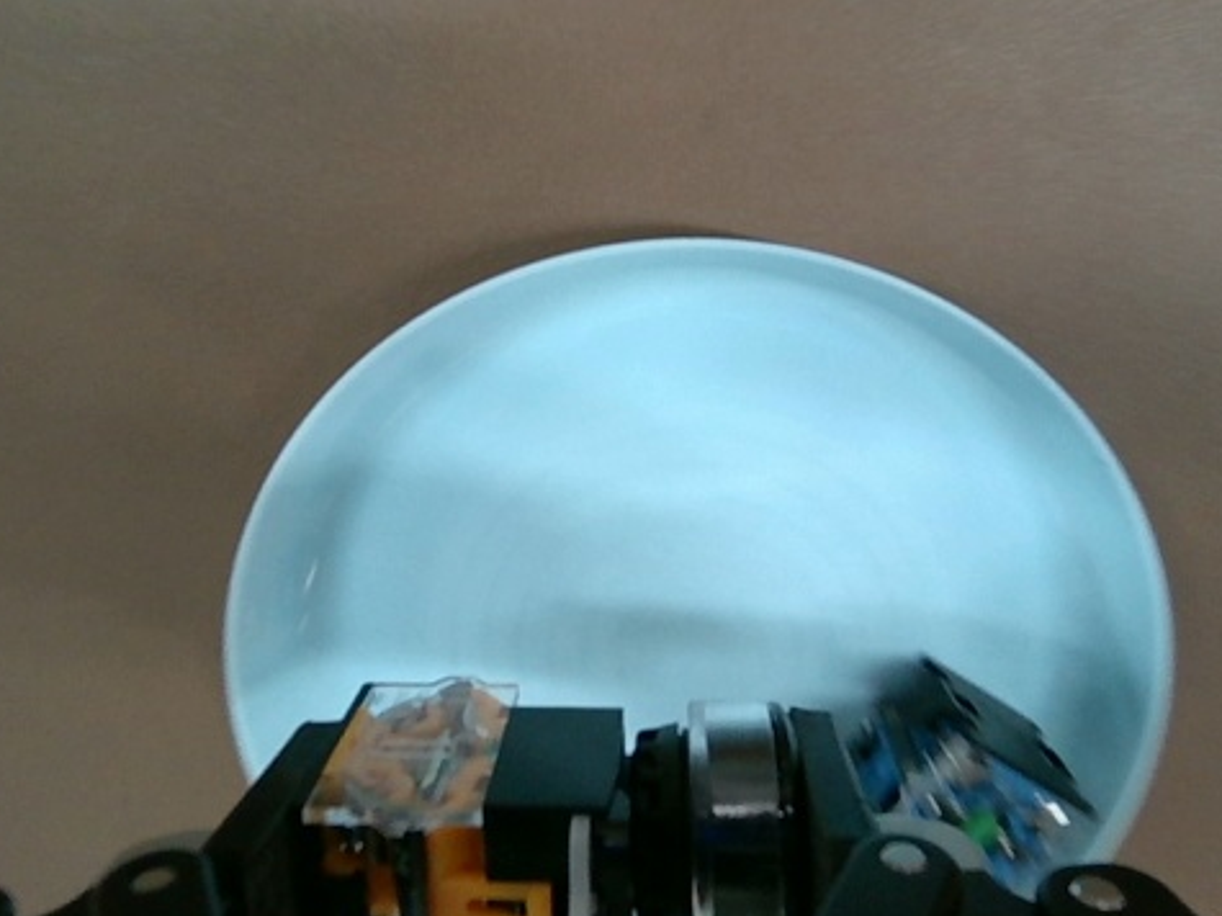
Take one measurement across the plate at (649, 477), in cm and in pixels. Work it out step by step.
Real size: about 16.7 cm
Edge pixels: (265, 484), (1161, 573)
Apparent size = sqrt((1161 - 265)^2 + (573 - 484)^2) = 900 px
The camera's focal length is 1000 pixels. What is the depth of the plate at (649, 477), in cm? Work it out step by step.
Distance = focal length * real size / apparent size = 1000 * 16.7 / 900 = 18.6 cm
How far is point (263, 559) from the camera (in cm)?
19.2
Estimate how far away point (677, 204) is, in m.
0.187
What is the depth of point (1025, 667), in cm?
20.8
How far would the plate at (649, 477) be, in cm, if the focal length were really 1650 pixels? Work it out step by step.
Distance = focal length * real size / apparent size = 1650 * 16.7 / 900 = 30.6 cm
